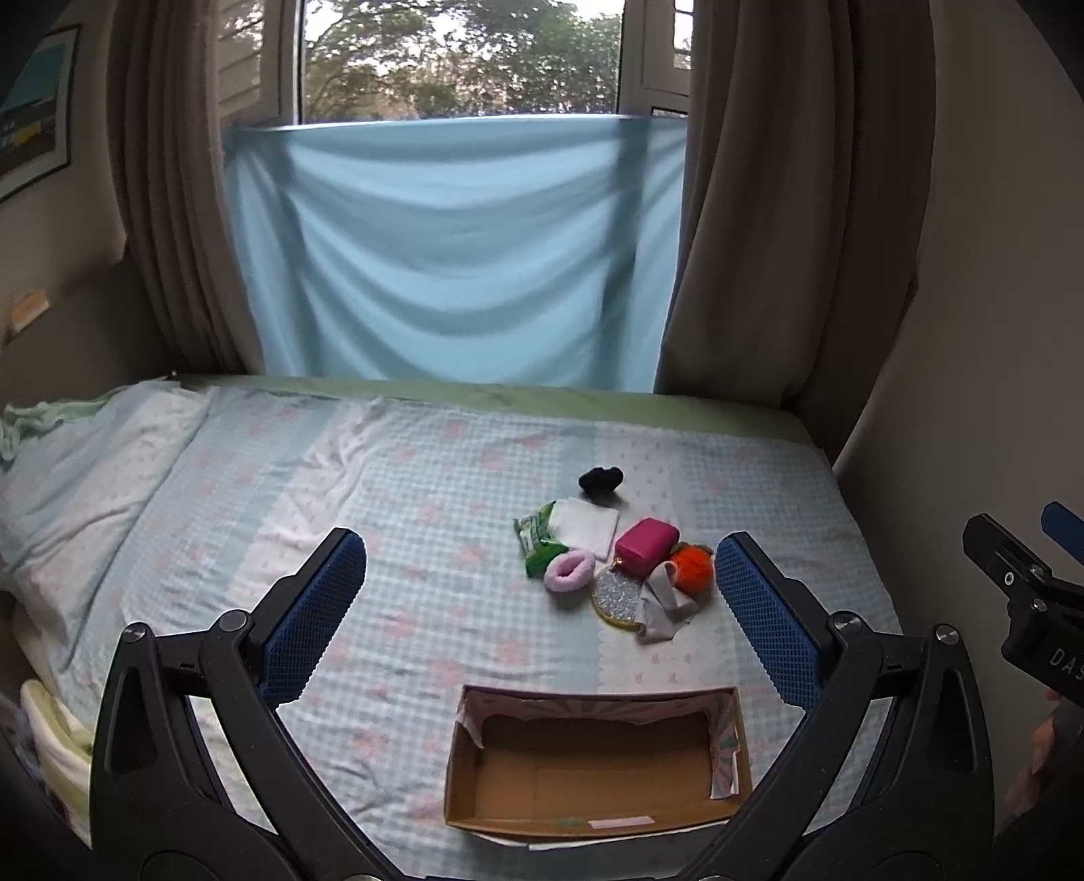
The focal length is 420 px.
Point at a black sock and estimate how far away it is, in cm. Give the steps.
Pixel: (600, 480)
Opposite edges: (581, 487), (623, 472)
Size in pixels = √((623 − 581)² + (487 − 472)²) = 45 px
Real size ≈ 7.7 cm
Distance = focal length × real size ÷ size in pixels = 420 × 7.7 ÷ 45 = 71.9 cm
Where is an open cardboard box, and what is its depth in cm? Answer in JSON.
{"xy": [597, 763], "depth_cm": 37.7}
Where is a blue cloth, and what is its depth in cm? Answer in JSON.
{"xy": [448, 251], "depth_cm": 99.6}
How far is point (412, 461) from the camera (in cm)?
77.5
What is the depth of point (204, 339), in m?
0.944
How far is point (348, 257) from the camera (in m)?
1.003
